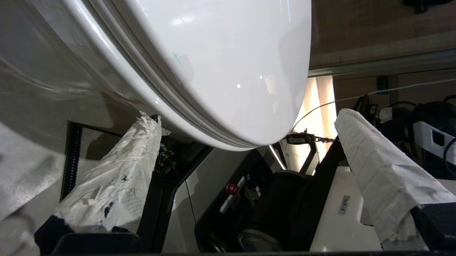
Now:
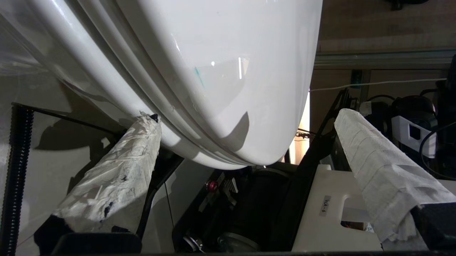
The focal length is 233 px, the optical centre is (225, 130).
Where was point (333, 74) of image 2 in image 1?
[358, 83]
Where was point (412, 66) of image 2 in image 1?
[445, 66]
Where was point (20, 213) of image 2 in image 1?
hidden
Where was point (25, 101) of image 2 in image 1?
[76, 119]
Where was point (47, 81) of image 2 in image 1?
[93, 102]
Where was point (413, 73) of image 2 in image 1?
[446, 74]
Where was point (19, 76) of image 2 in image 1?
[73, 99]
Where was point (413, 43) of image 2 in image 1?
[442, 43]
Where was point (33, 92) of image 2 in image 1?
[82, 112]
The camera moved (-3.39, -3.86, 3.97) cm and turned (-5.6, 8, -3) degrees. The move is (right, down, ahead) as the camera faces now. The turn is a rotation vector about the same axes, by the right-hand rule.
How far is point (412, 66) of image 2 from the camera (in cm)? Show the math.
Match in image 1: (445, 66)
Lens distortion: too large to triangulate
Depth by eye ≈ 105.5 cm
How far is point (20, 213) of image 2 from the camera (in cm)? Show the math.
Match in image 1: hidden, so can't triangulate
Depth by eye ≈ 42.4 cm
